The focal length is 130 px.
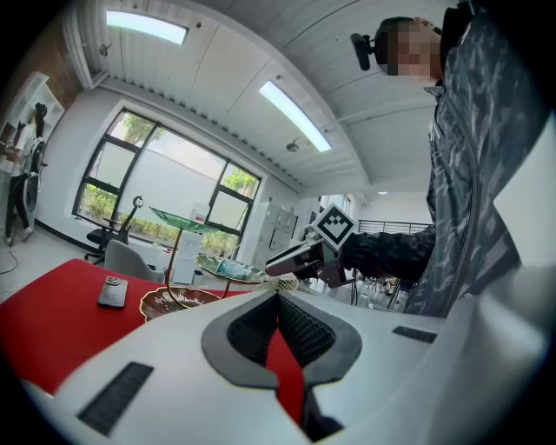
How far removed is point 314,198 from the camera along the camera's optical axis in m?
4.402

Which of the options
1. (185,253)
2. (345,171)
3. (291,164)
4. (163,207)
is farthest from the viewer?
(291,164)

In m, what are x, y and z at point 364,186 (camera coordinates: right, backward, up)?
(1.851, -2.431, 0.834)

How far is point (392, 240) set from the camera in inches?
8.66

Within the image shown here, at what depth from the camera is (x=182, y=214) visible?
90.14 inches

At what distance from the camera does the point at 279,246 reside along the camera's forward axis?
2952 millimetres

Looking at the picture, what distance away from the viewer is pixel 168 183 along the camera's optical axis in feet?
6.784

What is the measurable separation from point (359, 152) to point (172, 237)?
377.9cm

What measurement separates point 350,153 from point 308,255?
2226mm

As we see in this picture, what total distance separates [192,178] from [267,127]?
5.825 ft

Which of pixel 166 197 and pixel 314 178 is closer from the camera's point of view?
pixel 166 197

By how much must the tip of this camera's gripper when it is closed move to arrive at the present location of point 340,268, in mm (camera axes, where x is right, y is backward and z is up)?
(122, -135, -35)

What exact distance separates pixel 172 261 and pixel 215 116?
9.209 ft

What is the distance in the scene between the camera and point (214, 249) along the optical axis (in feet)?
8.976

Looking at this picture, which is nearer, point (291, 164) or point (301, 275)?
point (301, 275)

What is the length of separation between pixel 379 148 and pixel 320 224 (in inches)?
98.87

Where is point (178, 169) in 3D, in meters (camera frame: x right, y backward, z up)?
(-1.965, -2.152, 1.116)

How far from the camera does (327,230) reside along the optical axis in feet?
0.757

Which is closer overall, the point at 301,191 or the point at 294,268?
the point at 294,268

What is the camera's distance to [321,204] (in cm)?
470.0

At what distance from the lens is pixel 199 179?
2434 mm

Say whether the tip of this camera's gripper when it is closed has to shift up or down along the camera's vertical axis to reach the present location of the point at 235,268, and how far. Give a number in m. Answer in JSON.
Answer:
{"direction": "down", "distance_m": 0.055}

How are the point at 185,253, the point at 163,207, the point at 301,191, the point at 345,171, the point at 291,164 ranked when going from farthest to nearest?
the point at 301,191 → the point at 291,164 → the point at 345,171 → the point at 163,207 → the point at 185,253

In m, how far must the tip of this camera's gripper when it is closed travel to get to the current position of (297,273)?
0.184

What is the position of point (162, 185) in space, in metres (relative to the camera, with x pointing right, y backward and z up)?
(-2.196, -1.985, 0.769)

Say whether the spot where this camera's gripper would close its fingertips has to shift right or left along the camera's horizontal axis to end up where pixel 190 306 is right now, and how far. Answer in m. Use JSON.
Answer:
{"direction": "left", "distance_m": 0.262}

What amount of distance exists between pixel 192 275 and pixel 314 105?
124.00 inches
